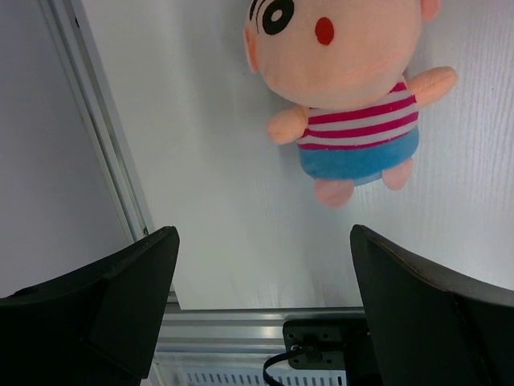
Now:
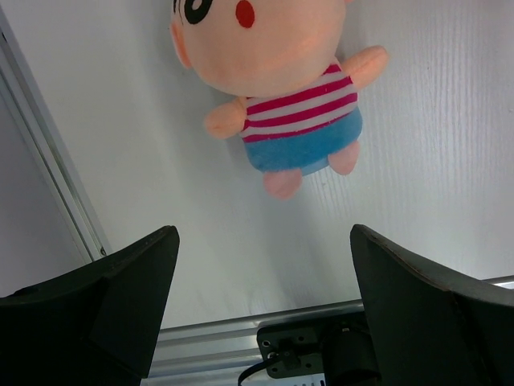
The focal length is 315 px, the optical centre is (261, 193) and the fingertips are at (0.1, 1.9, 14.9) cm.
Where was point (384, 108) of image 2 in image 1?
[440, 124]
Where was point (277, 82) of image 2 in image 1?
[344, 97]
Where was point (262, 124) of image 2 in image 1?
[322, 134]
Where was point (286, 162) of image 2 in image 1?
[340, 173]
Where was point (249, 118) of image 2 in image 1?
[309, 127]
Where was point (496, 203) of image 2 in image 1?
out of view
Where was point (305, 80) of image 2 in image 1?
[372, 97]
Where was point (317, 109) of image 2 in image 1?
[379, 127]
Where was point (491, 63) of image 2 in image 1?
out of view
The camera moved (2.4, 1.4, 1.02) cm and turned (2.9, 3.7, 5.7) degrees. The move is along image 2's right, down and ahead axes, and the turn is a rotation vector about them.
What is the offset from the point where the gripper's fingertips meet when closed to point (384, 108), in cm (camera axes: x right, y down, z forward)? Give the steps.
In image 1: (440, 124)
Lens distortion: small
Corrected for the turn = (440, 124) rotated by (-2.9, -3.7, -5.7) degrees = (406, 127)
Parallax in x = 406 - 384 = 22 px
Pixels from centre = 406 - 261 = 145 px
Depth = (focal length * move right - pixels from centre * move ahead) / parallax = (315 * 2.4 - 145 * 1.02) / 22 = (756 - 147.9) / 22 = 608.1 / 22 = 27.6 cm
Right of the camera = (x - centre x) * depth / focal length = (384 - 261) * 27.6 / 315 = 10.8 cm
Down from the camera = (y - centre y) * depth / focal length = (108 - 193) * 27.6 / 315 = -7.4 cm
From the fingertips = (right, down, depth) - fingertips = (10.8, -7.4, 27.6) - (0.1, 1.9, 14.9) = (10.7, -9.3, 12.7) cm
Between the fingers? no
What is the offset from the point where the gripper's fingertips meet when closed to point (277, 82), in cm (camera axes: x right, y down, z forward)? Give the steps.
In image 1: (344, 97)
Lens distortion: small
Corrected for the turn = (344, 97) rotated by (-2.9, -3.7, -5.7) degrees = (313, 109)
Parallax in x = 313 - 277 = 36 px
Pixels from centre = 313 - 261 = 52 px
Depth = (focal length * move right - pixels from centre * move ahead) / parallax = (315 * 2.4 - 52 * 1.02) / 36 = (756 - 53.04) / 36 = 702.96 / 36 = 19.5 cm
Right of the camera = (x - centre x) * depth / focal length = (277 - 261) * 19.5 / 315 = 1.0 cm
Down from the camera = (y - centre y) * depth / focal length = (82 - 193) * 19.5 / 315 = -6.9 cm
From the fingertips = (right, down, depth) - fingertips = (1.0, -6.9, 19.5) - (0.1, 1.9, 14.9) = (0.9, -8.8, 4.6) cm
Between the fingers? no
